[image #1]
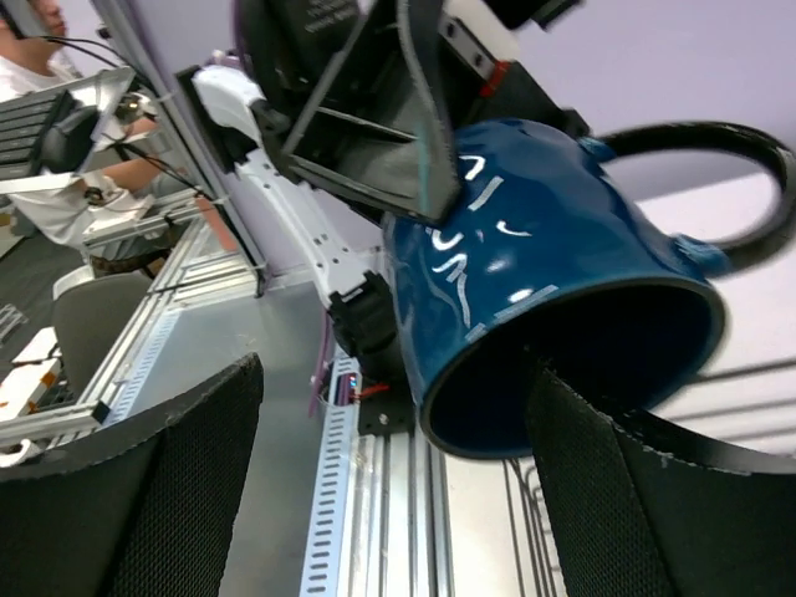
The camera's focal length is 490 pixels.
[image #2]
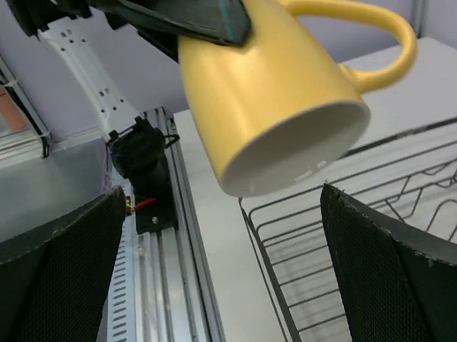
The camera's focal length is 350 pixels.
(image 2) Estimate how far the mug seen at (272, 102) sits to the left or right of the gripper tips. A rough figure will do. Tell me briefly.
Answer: Something like 2 cm right.
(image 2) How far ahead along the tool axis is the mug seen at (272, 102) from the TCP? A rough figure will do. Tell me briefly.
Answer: 2 cm from the fingertips.
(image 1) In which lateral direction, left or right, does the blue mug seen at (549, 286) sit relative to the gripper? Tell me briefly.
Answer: Should be right.
